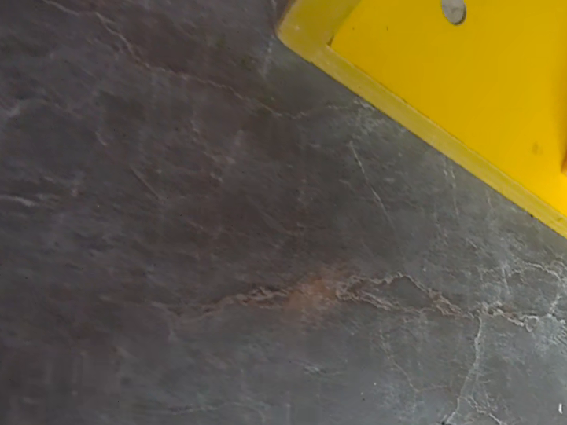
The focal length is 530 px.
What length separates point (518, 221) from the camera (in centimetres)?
18.6

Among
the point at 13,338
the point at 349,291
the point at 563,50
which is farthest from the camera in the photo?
the point at 563,50

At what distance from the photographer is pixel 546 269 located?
0.19 meters

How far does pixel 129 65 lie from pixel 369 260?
7.9 cm

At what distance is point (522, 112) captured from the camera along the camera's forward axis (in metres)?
0.18

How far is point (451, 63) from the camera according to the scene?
17.1 centimetres

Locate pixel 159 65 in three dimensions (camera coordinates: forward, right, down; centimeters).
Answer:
(16.0, -2.9, -3.4)

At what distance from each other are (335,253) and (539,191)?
0.08 m

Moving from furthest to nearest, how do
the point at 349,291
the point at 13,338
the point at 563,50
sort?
1. the point at 563,50
2. the point at 349,291
3. the point at 13,338

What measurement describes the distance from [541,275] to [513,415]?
0.169ft

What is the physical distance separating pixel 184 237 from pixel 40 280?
33 millimetres

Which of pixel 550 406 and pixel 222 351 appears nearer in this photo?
pixel 222 351

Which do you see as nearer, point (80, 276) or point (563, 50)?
point (80, 276)

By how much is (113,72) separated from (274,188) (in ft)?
0.15

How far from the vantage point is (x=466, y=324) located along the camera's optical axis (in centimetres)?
17.4

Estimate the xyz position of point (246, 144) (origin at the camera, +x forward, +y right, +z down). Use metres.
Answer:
(0.163, -0.008, -0.017)

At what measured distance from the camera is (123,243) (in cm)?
15.2

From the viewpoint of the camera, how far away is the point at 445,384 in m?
0.17

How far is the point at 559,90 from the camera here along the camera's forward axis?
0.18 m

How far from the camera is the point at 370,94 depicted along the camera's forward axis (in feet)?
0.56

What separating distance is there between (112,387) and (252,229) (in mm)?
51

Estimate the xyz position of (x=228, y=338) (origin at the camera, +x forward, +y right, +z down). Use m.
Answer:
(0.154, -0.014, 0.033)
